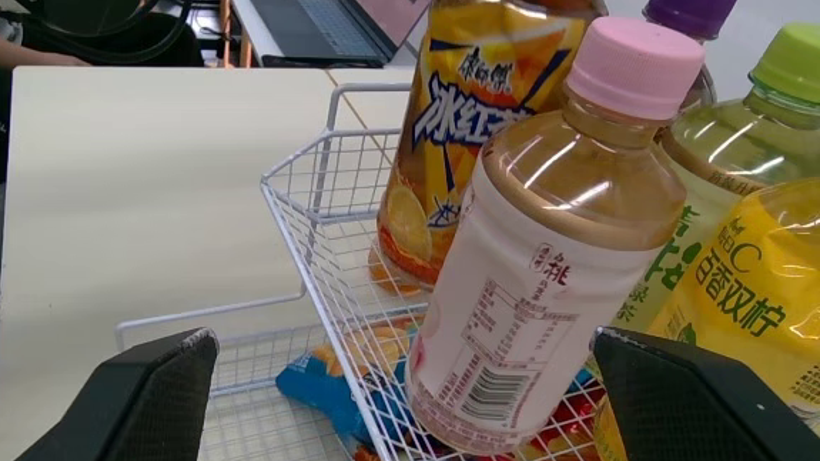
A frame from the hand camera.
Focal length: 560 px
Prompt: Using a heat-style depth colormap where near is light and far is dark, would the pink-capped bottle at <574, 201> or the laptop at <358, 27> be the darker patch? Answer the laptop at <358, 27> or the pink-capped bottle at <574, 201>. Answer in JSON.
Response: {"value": "the laptop"}

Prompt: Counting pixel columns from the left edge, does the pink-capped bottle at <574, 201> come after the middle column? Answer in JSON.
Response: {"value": "yes"}

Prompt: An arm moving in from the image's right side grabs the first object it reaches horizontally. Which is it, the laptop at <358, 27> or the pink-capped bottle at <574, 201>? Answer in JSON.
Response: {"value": "the pink-capped bottle"}

